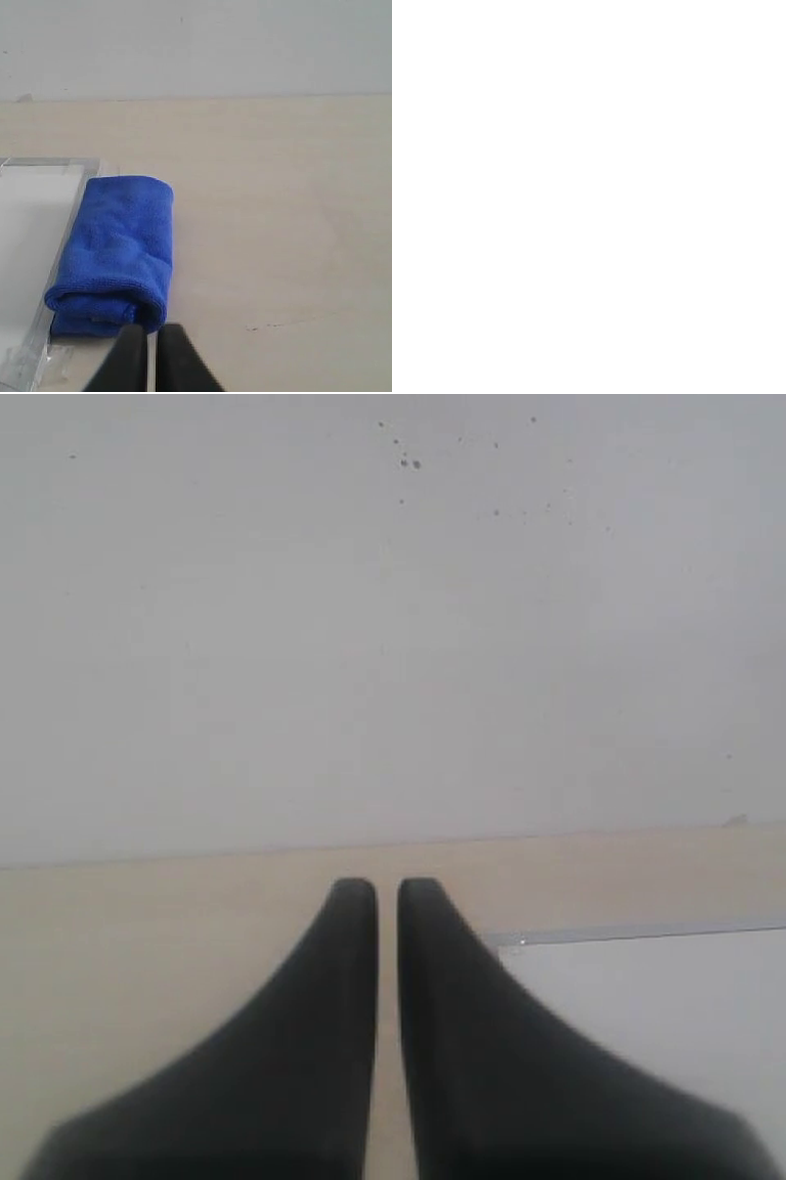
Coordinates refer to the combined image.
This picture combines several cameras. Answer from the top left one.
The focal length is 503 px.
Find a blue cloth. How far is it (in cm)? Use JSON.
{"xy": [116, 254], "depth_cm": 36.4}
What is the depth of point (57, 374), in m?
0.323
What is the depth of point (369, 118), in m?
0.593
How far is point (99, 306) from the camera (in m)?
0.330
